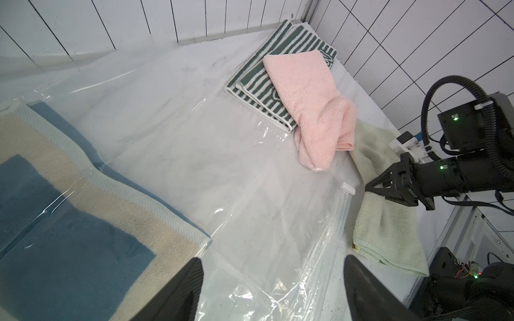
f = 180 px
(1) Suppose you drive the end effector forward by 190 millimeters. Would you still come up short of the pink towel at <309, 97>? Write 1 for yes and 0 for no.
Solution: 1
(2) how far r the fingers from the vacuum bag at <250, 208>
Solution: That's about 9.2 inches.
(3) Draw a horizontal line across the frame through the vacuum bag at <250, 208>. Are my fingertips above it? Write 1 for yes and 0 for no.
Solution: 0.
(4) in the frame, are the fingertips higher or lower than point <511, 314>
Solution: The fingertips are higher in the frame.
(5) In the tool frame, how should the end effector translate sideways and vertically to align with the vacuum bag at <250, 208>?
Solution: Shift 0.9 inches left and 5.2 inches down.
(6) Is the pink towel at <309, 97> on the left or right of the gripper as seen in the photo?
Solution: Pretty sure it's right.
